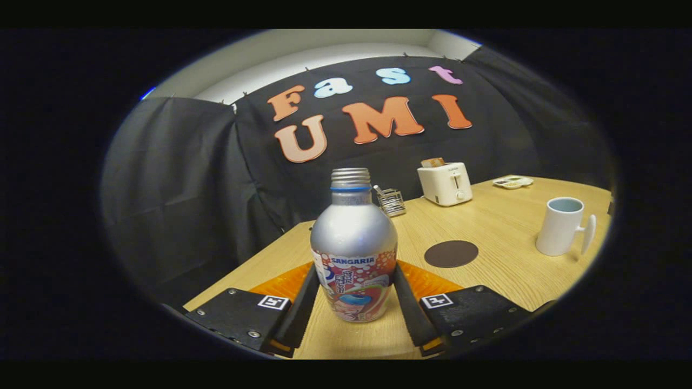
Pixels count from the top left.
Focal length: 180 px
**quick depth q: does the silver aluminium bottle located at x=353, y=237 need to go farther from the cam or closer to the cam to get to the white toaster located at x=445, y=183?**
Farther

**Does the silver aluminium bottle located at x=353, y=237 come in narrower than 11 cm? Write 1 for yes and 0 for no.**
1

